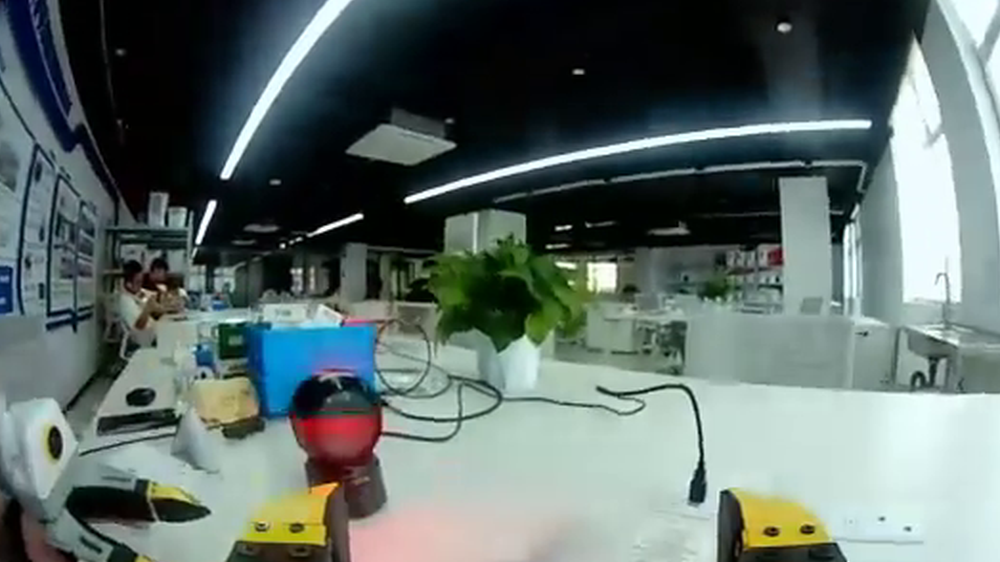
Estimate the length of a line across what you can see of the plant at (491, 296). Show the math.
Actual size ≈ 25.6 cm
Edge pixels: (441, 306), (568, 282)
Apparent size = sqrt((568 - 441)^2 + (306 - 282)^2) = 129 px
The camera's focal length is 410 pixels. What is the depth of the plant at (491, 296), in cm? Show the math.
Depth = focal length * actual size / apparent size = 410 * 25.6 / 129 = 81.4 cm
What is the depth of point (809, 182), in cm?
420.4
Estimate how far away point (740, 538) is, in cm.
7.8
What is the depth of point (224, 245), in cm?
499.0
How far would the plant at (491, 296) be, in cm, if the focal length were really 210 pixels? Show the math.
Depth = focal length * actual size / apparent size = 210 * 25.6 / 129 = 41.7 cm
